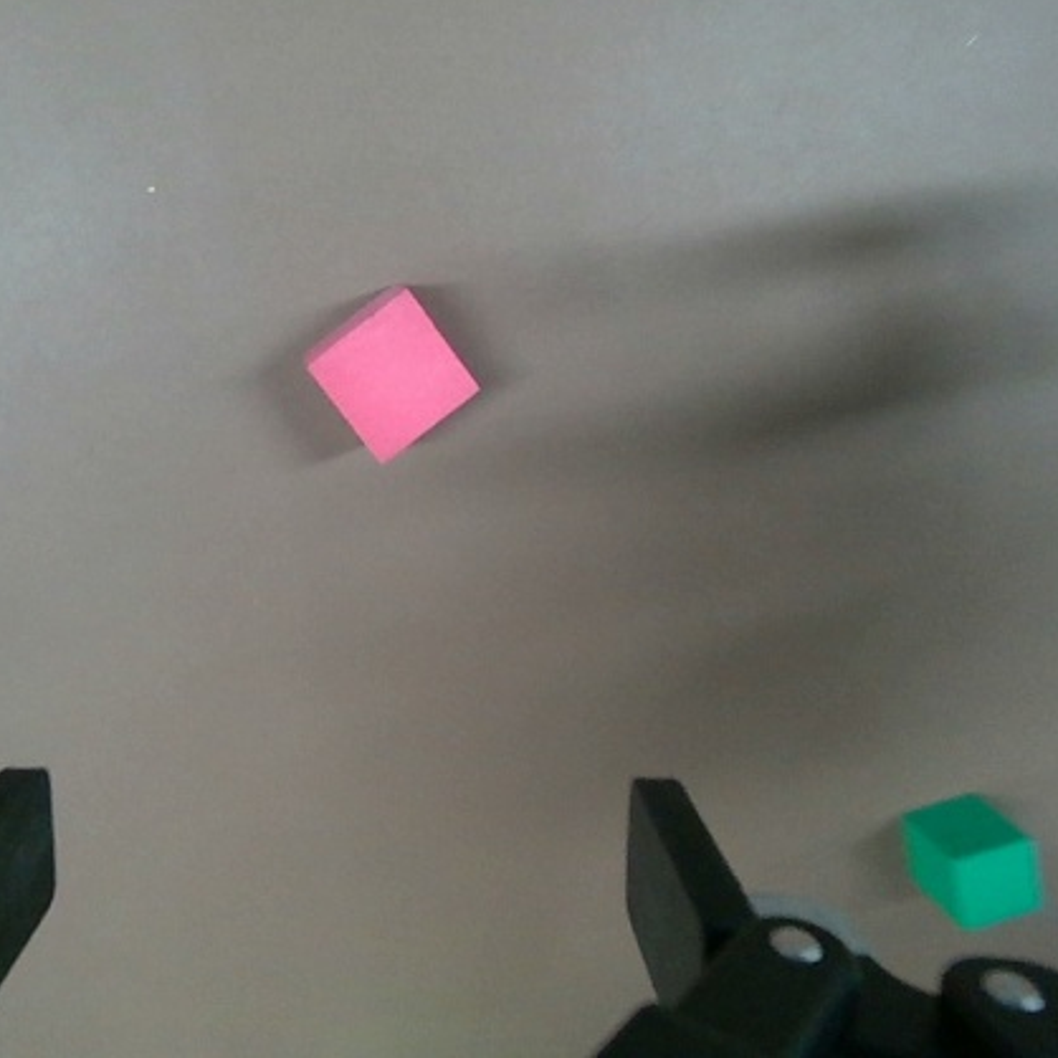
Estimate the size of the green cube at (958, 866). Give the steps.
Actual size ≈ 7.1 cm
Edges: (917, 880), (1034, 841)
Size in pixels = √((1034 - 917)² + (880 - 841)²) = 123 px
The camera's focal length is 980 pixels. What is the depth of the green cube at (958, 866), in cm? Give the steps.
Distance = focal length × actual size / size in pixels = 980 × 7.1 / 123 = 56.6 cm
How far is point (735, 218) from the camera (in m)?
0.519
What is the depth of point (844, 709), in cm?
58.8
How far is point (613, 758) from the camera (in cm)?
58.0
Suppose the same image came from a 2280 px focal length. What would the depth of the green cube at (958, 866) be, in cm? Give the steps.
Distance = focal length × actual size / size in pixels = 2280 × 7.1 / 123 = 131.6 cm
